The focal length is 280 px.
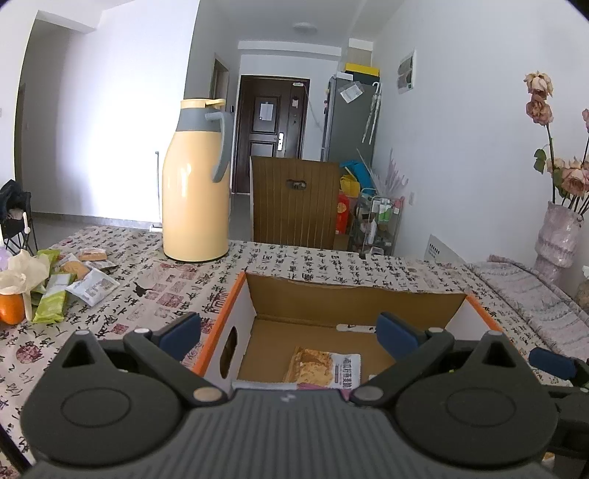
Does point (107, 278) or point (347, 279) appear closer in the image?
point (107, 278)

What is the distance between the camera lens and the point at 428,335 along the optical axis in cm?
9.6

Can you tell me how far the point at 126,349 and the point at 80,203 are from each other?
11.685 ft

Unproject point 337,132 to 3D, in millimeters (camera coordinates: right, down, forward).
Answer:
(513, -1233, 2766)

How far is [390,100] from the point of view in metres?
2.257

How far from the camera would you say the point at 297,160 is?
1.124 m

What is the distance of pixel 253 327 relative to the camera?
1.132ft

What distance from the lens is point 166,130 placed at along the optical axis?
2.322 meters

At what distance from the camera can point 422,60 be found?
1.497 m

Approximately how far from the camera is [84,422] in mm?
38

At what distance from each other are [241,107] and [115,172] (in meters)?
2.614

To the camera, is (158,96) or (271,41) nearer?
(158,96)

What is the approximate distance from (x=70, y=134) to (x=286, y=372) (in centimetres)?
356.6

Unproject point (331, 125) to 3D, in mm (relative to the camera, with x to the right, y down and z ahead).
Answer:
(444, -1301, 2743)

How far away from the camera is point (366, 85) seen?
2.538m

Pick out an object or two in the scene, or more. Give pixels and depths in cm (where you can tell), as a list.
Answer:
- biscuit packet [324, 367]: 27.1 cm
- orange [11, 310]
- open cardboard box [353, 299]: 34.5 cm
- tall yellow thermos jug [197, 184]: 45.8 cm

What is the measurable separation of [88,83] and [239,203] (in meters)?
2.521

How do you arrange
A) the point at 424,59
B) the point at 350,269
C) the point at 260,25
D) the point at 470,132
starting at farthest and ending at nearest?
the point at 260,25 > the point at 424,59 > the point at 470,132 > the point at 350,269
